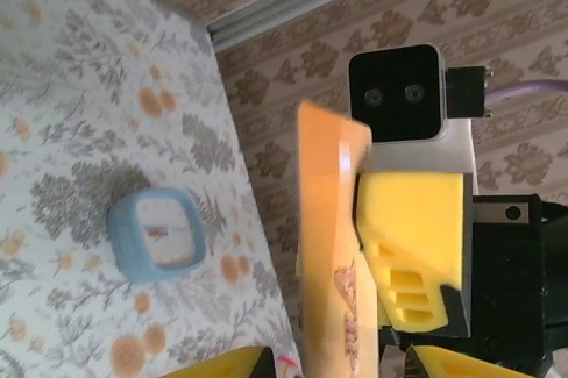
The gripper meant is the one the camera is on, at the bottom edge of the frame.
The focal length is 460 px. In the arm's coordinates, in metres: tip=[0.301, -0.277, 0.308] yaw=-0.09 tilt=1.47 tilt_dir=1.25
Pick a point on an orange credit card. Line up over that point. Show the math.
Orange credit card: at (340, 292)
Where the gripper would land: (310, 373)
Offset right in the image ~ 0.000 m
Offset up in the image ~ 0.020 m
Image right, in the arm's axes = (cos(yaw), sin(yaw)) = (cos(-0.09), sin(-0.09)) = (0.996, -0.090)
Image up, in the arm's axes = (-sin(yaw), cos(yaw)) = (0.090, 0.996)
Move = offset right * image right + offset up * image up = 0.000 * (0.996, -0.090) + 0.020 * (0.090, 0.996) = (0.002, 0.020) m
Target = tip + move = (0.301, -0.277) + (0.002, 0.020) = (0.303, -0.257) m
Length of the move = sqrt(0.002**2 + 0.020**2) = 0.02010 m
Lined up already (within 0.02 m)? 0.02010 >= 0.02, so no
